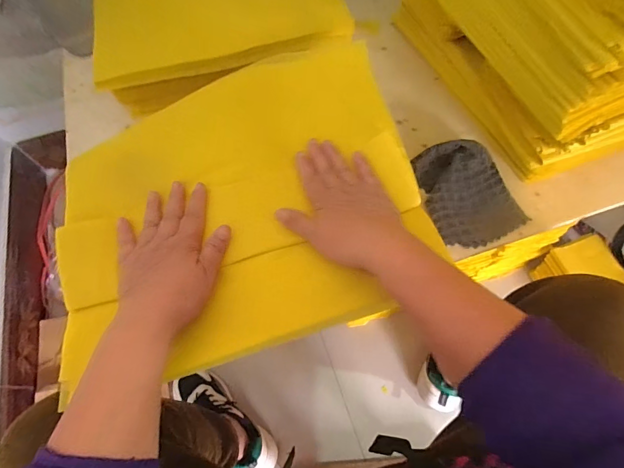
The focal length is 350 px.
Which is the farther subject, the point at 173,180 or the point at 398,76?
the point at 398,76

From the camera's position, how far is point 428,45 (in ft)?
1.793

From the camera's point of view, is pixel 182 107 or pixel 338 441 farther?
pixel 338 441

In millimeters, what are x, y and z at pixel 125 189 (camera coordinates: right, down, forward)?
(-206, -49, 391)

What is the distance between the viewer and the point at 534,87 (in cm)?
32.6

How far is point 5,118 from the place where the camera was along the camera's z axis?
0.895 m

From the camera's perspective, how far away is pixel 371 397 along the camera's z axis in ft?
2.428

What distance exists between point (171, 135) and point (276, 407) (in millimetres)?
587

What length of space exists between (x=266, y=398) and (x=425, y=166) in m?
0.569

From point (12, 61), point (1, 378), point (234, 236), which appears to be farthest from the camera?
point (12, 61)

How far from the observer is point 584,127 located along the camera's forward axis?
1.036 feet

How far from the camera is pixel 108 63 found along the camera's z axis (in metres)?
0.481

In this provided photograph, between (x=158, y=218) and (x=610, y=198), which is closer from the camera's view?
(x=158, y=218)

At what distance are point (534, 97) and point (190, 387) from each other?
745mm

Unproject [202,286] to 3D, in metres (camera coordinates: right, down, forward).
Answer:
(-0.098, 0.047, 0.317)

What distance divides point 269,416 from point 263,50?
2.239 feet

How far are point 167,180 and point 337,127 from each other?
0.659ft

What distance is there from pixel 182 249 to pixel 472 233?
333mm

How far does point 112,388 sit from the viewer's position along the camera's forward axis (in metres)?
0.245

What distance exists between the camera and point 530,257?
0.800m

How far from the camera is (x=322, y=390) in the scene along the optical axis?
2.455ft

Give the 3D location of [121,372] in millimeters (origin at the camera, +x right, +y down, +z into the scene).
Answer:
(-136, 98, 252)

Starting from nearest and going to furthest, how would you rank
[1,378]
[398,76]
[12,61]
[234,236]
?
1. [234,236]
2. [398,76]
3. [1,378]
4. [12,61]
